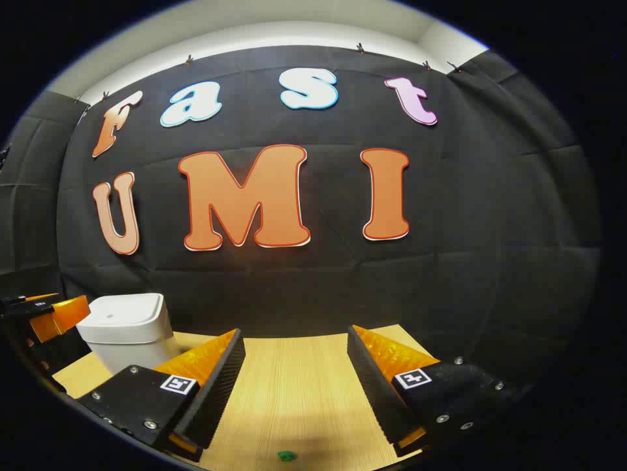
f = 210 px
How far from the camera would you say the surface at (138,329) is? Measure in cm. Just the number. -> 23.9
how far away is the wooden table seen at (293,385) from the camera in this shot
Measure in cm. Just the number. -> 36.4
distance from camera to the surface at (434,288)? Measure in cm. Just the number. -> 63.0
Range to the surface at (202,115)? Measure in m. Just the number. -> 0.468
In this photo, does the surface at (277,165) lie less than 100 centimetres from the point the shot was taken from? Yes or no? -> Yes.
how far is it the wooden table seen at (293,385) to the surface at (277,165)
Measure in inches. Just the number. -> 23.9
